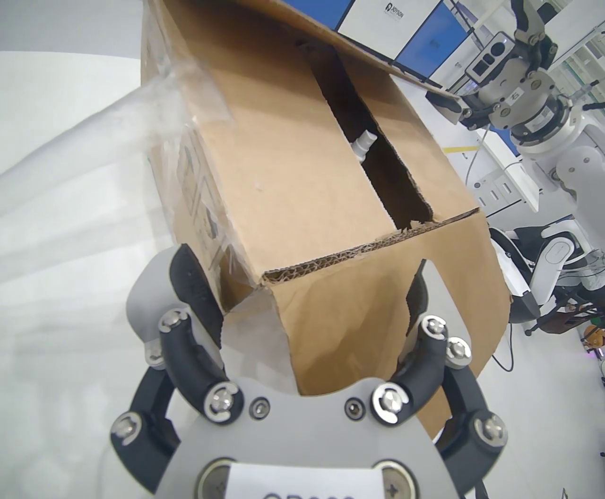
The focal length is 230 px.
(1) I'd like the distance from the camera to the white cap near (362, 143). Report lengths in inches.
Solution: 9.0 inches
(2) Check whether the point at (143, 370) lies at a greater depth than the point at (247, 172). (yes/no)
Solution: yes
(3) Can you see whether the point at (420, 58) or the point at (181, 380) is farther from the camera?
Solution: the point at (420, 58)
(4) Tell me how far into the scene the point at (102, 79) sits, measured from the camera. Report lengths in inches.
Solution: 10.2 inches
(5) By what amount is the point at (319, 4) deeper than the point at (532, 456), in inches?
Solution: 28.2 inches
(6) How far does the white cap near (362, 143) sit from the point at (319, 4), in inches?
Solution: 119.7 inches
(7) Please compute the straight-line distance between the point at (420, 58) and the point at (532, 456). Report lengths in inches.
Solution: 195.6 inches
